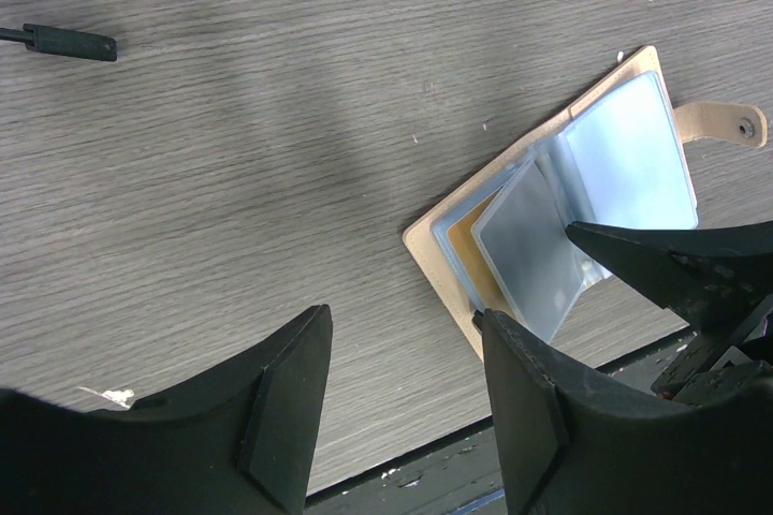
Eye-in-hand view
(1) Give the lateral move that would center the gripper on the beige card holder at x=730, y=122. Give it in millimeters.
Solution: 161 mm right
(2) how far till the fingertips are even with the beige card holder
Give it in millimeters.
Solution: 116 mm
